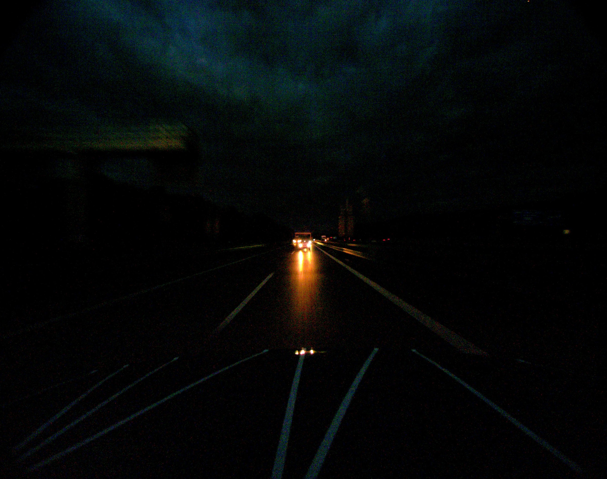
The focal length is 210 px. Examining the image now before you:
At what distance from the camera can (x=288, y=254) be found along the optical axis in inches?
901

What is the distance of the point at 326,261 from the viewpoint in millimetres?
14963

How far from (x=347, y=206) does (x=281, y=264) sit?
13.3 meters

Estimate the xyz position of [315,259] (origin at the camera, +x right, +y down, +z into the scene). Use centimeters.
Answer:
(88, 140, 1675)

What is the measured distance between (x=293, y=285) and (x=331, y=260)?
8.44m

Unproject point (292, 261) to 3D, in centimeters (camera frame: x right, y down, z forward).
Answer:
(-94, 147, 1605)

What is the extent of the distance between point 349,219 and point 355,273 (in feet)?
51.8

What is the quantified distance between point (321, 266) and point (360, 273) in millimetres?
3133

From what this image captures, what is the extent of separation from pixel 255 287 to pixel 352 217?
19.4 meters

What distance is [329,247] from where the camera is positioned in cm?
2732

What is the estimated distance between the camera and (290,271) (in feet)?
35.9

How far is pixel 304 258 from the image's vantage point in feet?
58.9

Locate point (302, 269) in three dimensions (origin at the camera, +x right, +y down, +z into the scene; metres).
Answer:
(-0.10, 1.50, 11.52)

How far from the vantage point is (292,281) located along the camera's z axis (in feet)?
27.8

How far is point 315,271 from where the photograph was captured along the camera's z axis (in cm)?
1076

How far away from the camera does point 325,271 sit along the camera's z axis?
10.6m

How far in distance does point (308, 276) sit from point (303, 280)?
30.9 inches

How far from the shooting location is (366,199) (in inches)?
535
